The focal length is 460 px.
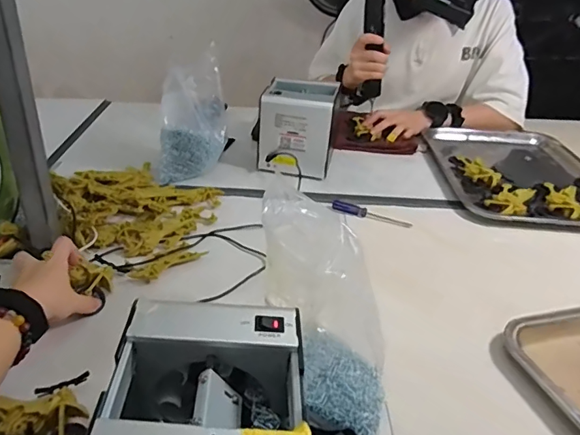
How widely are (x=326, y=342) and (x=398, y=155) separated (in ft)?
1.697

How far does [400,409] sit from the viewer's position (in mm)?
587

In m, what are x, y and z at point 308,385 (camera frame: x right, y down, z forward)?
(0.014, 0.153, 0.450)

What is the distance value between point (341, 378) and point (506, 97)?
0.801 metres

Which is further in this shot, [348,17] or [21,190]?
[348,17]

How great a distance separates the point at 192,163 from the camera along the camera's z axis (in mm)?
751

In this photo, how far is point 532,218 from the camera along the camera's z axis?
0.735 metres

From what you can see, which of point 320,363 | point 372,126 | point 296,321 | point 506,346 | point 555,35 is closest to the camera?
point 296,321

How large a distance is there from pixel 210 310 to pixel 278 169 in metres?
0.482

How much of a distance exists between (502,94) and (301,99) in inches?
19.95

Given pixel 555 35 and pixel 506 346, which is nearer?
pixel 506 346

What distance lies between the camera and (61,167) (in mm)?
782

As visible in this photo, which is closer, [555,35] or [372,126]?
[372,126]

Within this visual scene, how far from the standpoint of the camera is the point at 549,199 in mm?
778

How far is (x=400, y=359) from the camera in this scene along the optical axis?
0.595m

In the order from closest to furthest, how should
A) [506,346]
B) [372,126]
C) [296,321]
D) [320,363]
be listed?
[296,321], [320,363], [506,346], [372,126]

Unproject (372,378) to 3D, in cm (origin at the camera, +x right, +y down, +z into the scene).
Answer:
(7.4, 15.0, 47.0)

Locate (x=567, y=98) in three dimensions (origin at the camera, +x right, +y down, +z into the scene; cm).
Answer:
(108.3, -48.0, 193.0)

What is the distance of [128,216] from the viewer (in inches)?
26.09

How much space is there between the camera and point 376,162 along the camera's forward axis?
895mm

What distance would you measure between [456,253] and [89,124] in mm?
751

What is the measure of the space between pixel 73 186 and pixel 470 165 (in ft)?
2.223

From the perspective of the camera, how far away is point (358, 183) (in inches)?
33.33
